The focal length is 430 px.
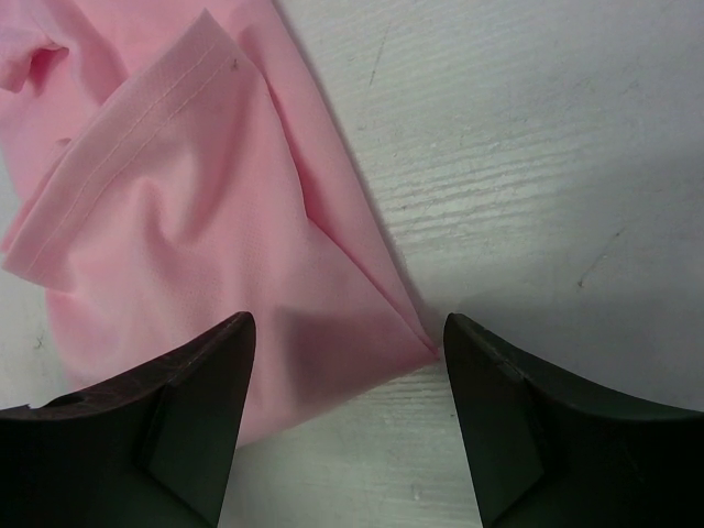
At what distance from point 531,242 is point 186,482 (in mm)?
115

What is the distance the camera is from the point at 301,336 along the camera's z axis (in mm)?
163

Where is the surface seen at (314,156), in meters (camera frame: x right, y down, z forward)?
(-0.014, -0.041, 0.167)

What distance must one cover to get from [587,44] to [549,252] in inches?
2.40

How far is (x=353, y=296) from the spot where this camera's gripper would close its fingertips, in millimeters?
11

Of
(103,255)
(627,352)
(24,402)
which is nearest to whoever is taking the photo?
(627,352)

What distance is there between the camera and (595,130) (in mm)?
124

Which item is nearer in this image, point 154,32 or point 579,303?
point 579,303

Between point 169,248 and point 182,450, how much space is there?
10.8 cm

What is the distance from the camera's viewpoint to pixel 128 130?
0.534 ft

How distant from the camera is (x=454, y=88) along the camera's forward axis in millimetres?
141

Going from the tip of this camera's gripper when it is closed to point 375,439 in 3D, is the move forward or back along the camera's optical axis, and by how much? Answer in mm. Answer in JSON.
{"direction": "forward", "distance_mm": 19}

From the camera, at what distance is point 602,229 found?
0.414 ft

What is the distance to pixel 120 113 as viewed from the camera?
159mm

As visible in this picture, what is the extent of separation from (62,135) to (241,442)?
0.637ft

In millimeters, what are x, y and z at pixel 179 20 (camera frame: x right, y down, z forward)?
(-75, -107, 190)

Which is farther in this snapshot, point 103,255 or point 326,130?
point 103,255

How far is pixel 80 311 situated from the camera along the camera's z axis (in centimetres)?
21.8

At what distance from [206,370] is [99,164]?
0.117 m

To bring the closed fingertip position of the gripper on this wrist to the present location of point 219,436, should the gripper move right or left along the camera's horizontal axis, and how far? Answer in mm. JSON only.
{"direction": "left", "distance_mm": 31}

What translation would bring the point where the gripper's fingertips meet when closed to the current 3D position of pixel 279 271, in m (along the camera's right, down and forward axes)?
(-0.024, -0.015, 0.016)

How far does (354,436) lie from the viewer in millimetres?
173

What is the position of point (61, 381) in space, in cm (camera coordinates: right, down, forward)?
(-18.2, 7.5, 26.9)

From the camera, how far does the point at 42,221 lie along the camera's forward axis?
190 millimetres

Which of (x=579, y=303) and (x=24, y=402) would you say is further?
(x=24, y=402)

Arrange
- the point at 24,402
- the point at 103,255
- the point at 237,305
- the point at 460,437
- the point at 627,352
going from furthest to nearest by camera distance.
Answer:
the point at 24,402
the point at 103,255
the point at 237,305
the point at 460,437
the point at 627,352

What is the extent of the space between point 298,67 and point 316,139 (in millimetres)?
29
